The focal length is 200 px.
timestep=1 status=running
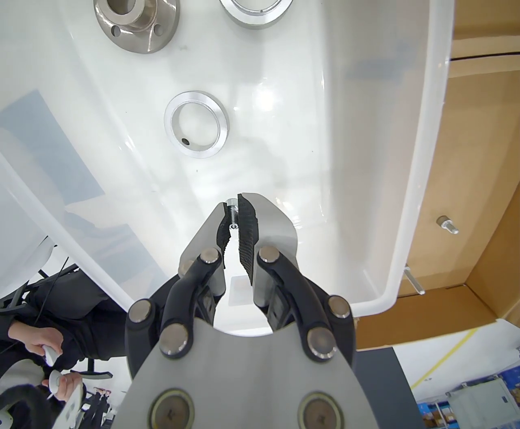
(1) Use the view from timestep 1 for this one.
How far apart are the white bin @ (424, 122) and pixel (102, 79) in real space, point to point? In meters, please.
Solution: 0.207 m
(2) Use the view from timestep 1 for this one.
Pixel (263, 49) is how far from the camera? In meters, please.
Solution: 0.131 m
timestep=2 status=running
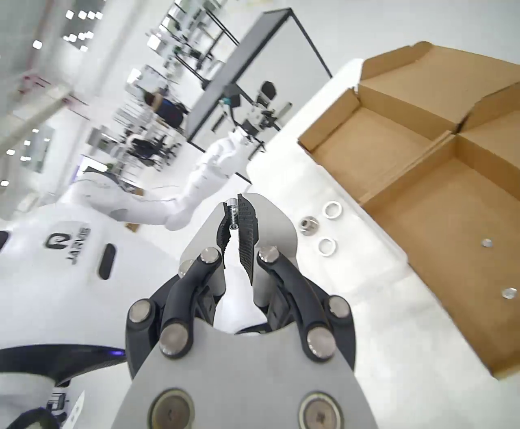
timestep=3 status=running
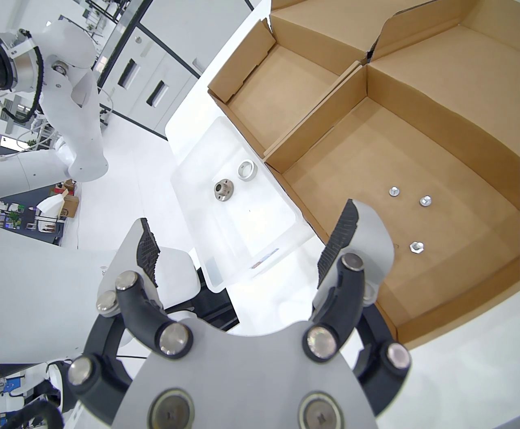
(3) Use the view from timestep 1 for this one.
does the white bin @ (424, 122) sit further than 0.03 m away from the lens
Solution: Yes
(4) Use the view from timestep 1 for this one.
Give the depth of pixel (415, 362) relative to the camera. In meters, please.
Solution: 2.316 m
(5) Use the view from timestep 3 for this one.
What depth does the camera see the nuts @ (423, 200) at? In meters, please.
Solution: 0.250 m
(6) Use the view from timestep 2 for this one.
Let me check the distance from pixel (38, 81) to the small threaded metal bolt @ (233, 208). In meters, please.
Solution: 7.205 m
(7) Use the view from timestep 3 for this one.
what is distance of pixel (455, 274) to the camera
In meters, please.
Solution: 0.217 m
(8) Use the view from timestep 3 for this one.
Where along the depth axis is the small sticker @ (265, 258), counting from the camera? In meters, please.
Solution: 0.321 m
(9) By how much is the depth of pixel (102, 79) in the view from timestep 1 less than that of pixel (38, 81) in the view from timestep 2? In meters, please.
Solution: 4.114 m
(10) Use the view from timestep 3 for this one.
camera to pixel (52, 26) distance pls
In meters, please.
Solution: 0.238 m
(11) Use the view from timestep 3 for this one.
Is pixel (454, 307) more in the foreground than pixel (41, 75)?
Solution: Yes
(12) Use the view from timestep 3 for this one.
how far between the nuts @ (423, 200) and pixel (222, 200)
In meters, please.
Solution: 0.386 m
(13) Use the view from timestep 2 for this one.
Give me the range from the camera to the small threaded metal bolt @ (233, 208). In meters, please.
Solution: 0.128 m
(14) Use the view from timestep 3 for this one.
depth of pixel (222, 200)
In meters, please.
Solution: 0.485 m
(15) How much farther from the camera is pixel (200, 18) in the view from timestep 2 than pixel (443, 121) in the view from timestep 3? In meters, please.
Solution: 3.824 m
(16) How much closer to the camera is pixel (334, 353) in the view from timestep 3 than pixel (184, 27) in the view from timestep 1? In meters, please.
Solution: 0.073 m
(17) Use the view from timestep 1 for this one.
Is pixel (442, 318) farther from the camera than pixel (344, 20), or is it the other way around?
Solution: Pixel (442, 318)
